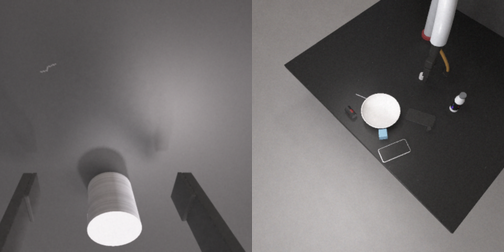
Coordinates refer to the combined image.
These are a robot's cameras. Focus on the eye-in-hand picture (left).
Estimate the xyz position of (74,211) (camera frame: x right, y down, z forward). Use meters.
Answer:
(-0.039, 0.066, 0.134)

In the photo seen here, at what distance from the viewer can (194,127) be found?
0.116 metres

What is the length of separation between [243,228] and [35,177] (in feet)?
0.572

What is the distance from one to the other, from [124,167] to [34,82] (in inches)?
2.99

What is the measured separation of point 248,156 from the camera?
0.134 metres

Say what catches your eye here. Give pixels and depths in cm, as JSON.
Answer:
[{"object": "cylinder", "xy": [111, 210], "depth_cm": 9.6}]

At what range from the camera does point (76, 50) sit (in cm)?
8.4

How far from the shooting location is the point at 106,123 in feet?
0.344

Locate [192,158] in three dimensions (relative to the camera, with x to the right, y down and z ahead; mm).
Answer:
(41, 21, 127)

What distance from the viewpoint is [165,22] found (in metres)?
0.087

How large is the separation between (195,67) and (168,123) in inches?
1.27

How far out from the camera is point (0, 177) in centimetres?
10.9

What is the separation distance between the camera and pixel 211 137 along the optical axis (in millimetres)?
122

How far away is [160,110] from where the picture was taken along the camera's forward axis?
107mm
